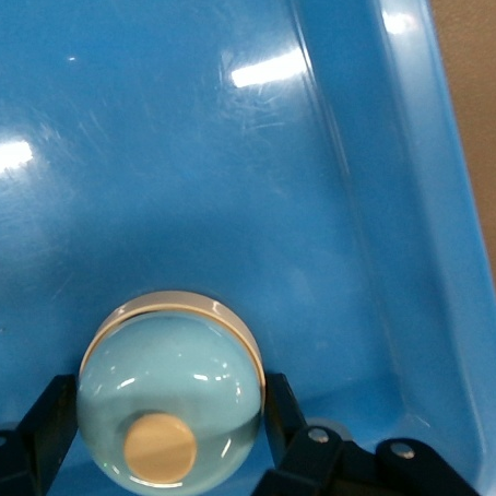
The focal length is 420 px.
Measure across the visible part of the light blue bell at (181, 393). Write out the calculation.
True size ≈ 5.9 cm
Endpoints: (77, 393), (264, 393)
Size in pixels = 264 - 77 = 187 px
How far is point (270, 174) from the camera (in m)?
0.14
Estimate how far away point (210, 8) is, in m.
0.13
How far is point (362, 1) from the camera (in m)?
0.11
